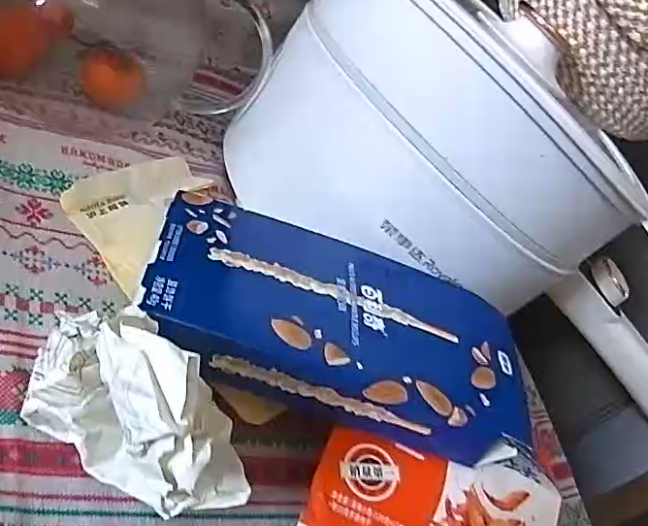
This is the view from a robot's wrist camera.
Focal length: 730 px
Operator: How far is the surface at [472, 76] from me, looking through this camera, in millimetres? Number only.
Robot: 262
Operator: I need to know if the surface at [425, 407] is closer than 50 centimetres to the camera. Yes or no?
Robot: Yes
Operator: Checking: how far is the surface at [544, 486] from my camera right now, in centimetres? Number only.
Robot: 28.3
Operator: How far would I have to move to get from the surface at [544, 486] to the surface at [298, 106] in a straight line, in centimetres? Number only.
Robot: 23.6
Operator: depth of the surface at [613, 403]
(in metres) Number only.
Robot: 0.544
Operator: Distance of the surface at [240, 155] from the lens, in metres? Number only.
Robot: 0.367
